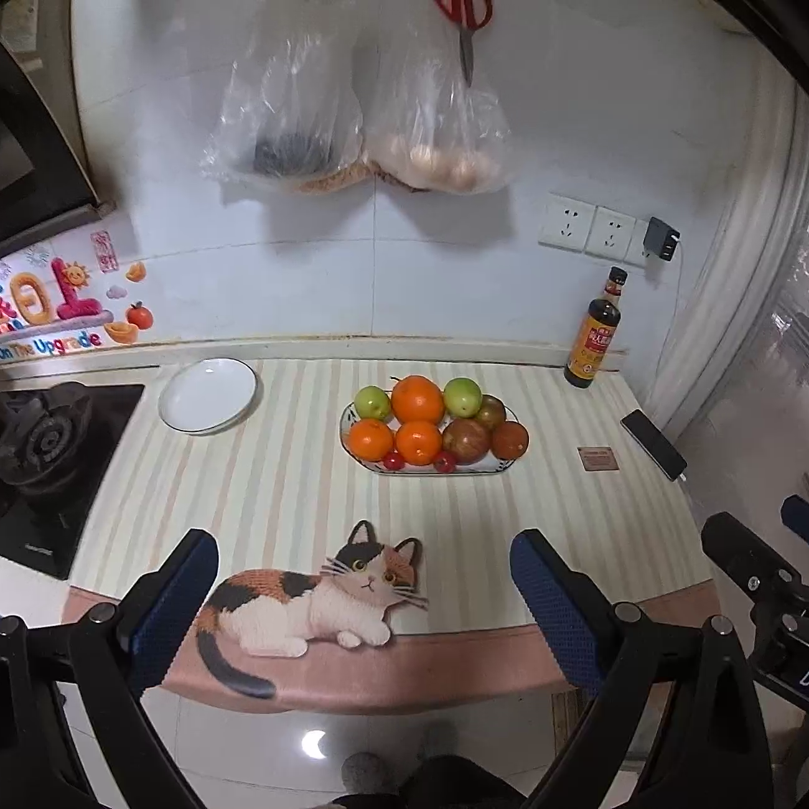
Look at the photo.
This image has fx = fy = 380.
**Question:** I'm wondering whether the orange at 419,439 is less wide than 4.6 cm.
**Answer:** No

**Question:** What distance is there between the white plate at 208,394 and the small card at 599,459? Use cm.
**Answer:** Around 66.8 cm

**Question:** Say how far the small red fruit at 447,462 is from the orange at 419,439. Use cm.
**Answer:** Around 4.6 cm

